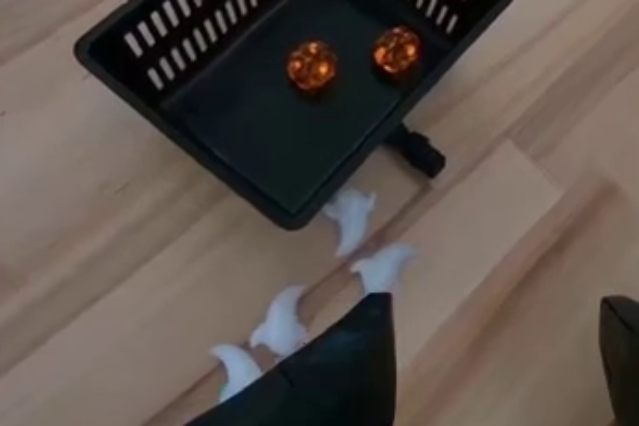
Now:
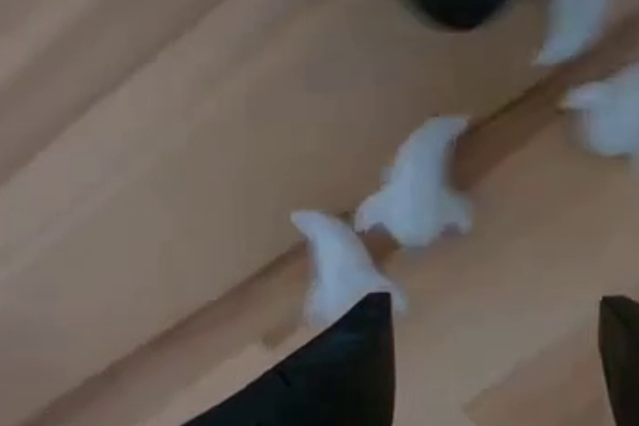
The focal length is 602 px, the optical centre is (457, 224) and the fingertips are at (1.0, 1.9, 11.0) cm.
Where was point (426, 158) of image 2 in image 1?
[286, 303]
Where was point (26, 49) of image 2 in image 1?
[52, 279]
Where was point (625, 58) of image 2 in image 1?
[379, 246]
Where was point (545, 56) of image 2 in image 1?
[340, 252]
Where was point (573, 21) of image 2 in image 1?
[351, 234]
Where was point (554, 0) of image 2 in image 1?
[340, 225]
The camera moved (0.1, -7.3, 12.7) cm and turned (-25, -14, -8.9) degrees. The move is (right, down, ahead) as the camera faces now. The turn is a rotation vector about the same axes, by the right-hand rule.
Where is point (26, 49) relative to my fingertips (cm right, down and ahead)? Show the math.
In image 1: (52, 279)
Lens distortion: small
Corrected for the turn = (52, 279) rotated by (25, 14, 8.9) degrees = (235, -34)
Parallax in x = 235 - 26 = 209 px
Pixels from centre = 235 - 457 = -222 px
Depth = (focal length · move right - pixels from centre · move ahead) / parallax = (602 · 0.1 - (-222) · 12.7) / 209 = (60.2 - (-2819.4)) / 209 = 2879.6 / 209 = 13.8 cm
Right of the camera = (x - centre x) · depth / focal length = (26 - 457) · 13.8 / 602 = -9.9 cm
Down from the camera = (y - centre y) · depth / focal length = (49 - 224) · 13.8 / 602 = -4.0 cm
From the fingertips = (right, down, depth) - fingertips = (-9.9, -4.0, 13.8) - (1.0, 1.9, 11.0) = (-10.9, -5.9, 2.8) cm
Between the fingers? no
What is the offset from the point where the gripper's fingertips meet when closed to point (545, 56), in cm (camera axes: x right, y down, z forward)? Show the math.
In image 1: (340, 252)
Lens distortion: small
Corrected for the turn = (340, 252) rotated by (25, 14, 8.9) degrees = (506, -30)
Parallax in y = -30 - 56 = -86 px
Pixels from centre = -30 - 224 = -254 px
Depth = (focal length · move down - pixels from centre · move ahead) / parallax = (602 · (-7.3) - (-254) · 12.7) / (-86) = (-4394.6 - (-3225.8)) / (-86) = -1168.8 / (-86) = 13.6 cm
Right of the camera = (x - centre x) · depth / focal length = (545 - 457) · 13.6 / 602 = 2.0 cm
Down from the camera = (y - centre y) · depth / focal length = (56 - 224) · 13.6 / 602 = -3.8 cm
From the fingertips = (right, down, depth) - fingertips = (2.0, -3.8, 13.6) - (1.0, 1.9, 11.0) = (1.0, -5.7, 2.6) cm
Between the fingers? no
